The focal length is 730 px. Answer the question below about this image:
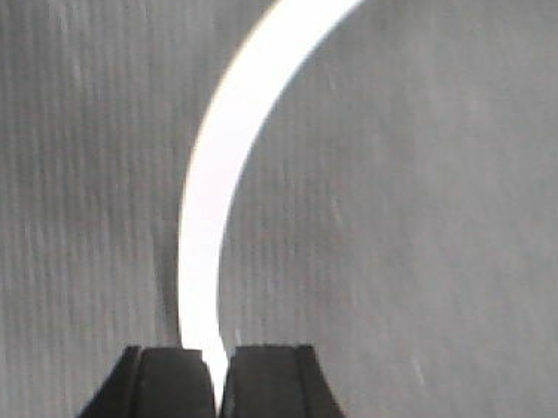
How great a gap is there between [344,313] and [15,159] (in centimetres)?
8.4

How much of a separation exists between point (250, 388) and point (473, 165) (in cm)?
10.0

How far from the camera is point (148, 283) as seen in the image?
169 millimetres

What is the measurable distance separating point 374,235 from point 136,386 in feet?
0.303

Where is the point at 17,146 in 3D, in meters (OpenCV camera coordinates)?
(-0.058, -0.014, 0.159)

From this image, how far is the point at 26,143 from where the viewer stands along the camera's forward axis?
159mm

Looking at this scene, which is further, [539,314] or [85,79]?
[539,314]

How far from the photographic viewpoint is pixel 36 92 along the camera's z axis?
157mm

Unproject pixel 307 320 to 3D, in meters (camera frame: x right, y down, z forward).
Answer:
(0.007, 0.026, 0.176)

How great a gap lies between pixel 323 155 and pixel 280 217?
1.7 cm

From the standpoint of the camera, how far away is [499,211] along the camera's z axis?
17.8cm

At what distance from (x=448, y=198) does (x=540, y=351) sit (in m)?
0.045

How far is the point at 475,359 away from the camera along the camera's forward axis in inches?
7.26

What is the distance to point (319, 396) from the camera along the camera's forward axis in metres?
0.095

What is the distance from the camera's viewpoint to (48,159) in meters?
0.161

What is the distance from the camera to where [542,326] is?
0.185m

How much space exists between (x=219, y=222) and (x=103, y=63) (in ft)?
0.142

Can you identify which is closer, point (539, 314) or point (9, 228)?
point (9, 228)

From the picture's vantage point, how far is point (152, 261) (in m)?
0.169

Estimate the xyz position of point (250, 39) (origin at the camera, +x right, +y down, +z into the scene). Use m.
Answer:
(-0.006, -0.036, 0.154)
